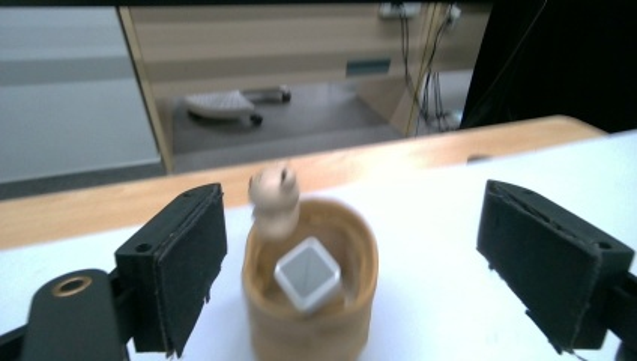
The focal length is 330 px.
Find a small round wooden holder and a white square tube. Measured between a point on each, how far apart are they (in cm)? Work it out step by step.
Small round wooden holder: pixel (308, 333), depth: about 13.9 cm
White square tube: pixel (307, 280), depth: about 12.4 cm
Offset in the image plane: about 2.7 cm
Depth offset = 13.9 - 12.4 = 1.5 cm
Distance = sqrt(offset in the image plane^2 + depth offset^2) = sqrt(2.7^2 + 1.5^2) = 3.1 cm
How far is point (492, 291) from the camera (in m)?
0.24
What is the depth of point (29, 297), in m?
0.22
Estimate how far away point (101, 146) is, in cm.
121.4
